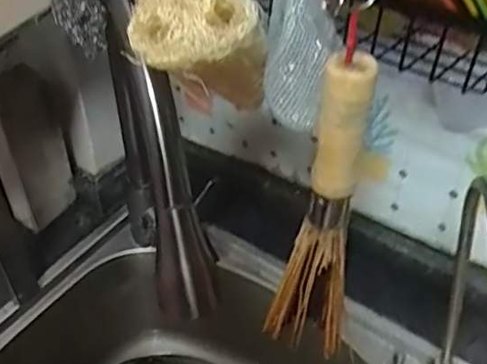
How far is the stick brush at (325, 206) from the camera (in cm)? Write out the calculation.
Edge pixels: (358, 10), (278, 335)
Actual span parallel to the image plane ≈ 23.1 cm
Span in the image = √((358 − 278)² + (335 − 10)²) = 335 px
Focal length ≈ 600 px
Depth = focal length × actual span / span in the image = 600 × 23.1 / 335 = 41.4 cm
